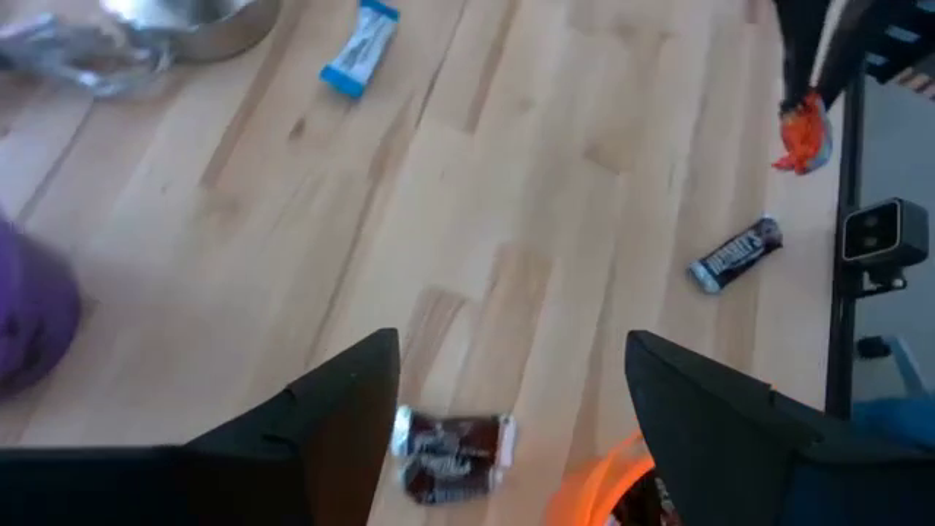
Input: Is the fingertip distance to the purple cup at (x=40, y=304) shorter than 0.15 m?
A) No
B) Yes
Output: A) No
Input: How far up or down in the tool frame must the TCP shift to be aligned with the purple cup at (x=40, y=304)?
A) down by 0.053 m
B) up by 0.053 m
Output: A) down by 0.053 m
